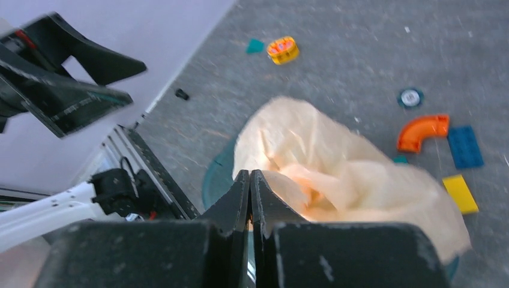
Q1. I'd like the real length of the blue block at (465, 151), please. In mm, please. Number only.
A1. 63

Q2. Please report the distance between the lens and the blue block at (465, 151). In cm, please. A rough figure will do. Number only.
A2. 38

